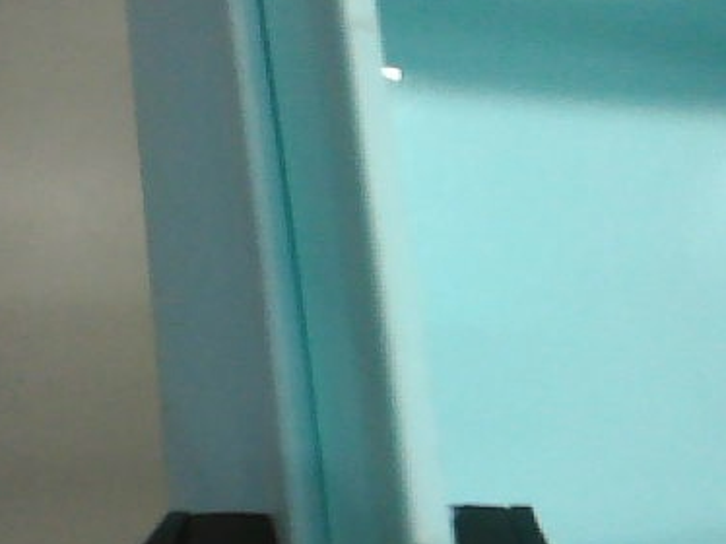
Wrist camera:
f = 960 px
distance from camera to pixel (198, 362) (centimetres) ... 15
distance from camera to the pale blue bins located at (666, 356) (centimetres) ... 21
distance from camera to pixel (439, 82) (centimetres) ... 21
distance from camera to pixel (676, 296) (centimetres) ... 21
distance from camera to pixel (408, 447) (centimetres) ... 8
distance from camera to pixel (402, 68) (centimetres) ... 21
